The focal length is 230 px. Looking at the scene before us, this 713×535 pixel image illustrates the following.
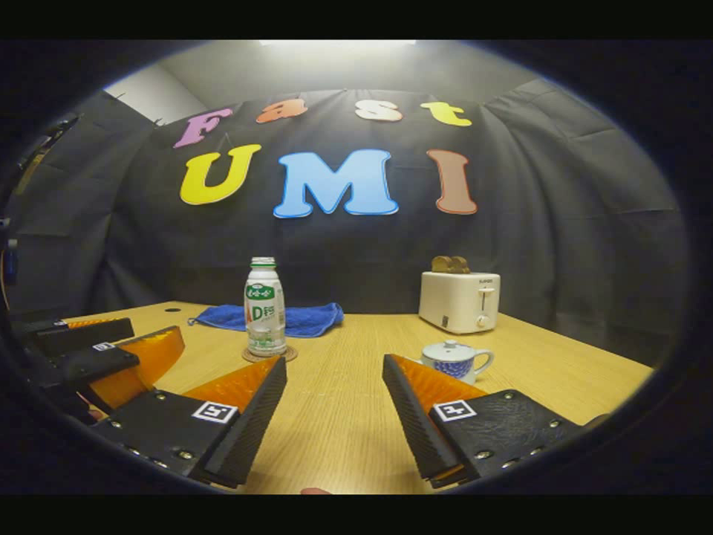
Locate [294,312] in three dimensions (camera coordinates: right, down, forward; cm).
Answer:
(-16.0, 13.2, 56.1)

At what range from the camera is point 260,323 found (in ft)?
1.025

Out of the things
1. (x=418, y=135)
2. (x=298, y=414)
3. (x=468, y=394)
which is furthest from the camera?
(x=418, y=135)

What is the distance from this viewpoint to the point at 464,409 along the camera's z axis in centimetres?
6.4

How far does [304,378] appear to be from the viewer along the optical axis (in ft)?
0.930

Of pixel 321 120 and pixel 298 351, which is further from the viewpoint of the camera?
pixel 321 120

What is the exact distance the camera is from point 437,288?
541mm

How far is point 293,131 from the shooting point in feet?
2.180

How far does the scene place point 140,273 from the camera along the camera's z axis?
55.2 cm

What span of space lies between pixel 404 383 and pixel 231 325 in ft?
1.757

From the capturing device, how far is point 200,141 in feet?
2.028

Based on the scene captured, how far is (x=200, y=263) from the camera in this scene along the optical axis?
2.211 feet

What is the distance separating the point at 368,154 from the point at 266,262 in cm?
57.0

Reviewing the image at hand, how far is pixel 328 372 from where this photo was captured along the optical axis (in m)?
0.309

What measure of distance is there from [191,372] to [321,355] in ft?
0.771

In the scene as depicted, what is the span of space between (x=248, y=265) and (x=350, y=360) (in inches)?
19.82

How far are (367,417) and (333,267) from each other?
1.703 feet

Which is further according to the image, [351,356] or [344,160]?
[344,160]

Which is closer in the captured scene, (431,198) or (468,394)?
(468,394)

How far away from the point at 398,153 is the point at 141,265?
41.96 inches

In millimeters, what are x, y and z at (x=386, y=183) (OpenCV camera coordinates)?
(105, -303, 661)

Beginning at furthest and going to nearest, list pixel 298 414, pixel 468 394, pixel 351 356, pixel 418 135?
1. pixel 418 135
2. pixel 351 356
3. pixel 298 414
4. pixel 468 394

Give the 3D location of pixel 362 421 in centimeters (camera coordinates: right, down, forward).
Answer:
(1.5, 18.7, 18.7)
